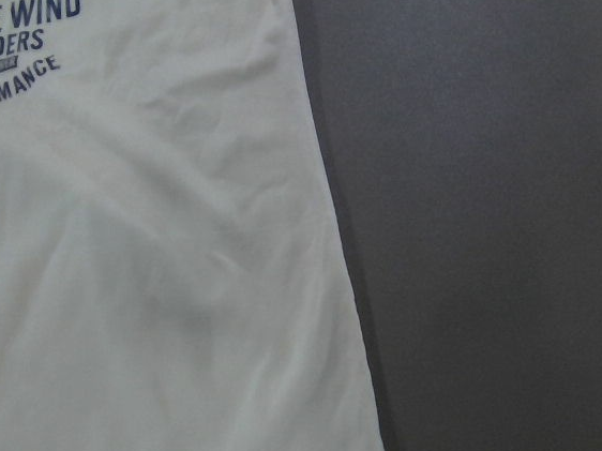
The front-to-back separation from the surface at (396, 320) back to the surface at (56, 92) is 5.0 centimeters.
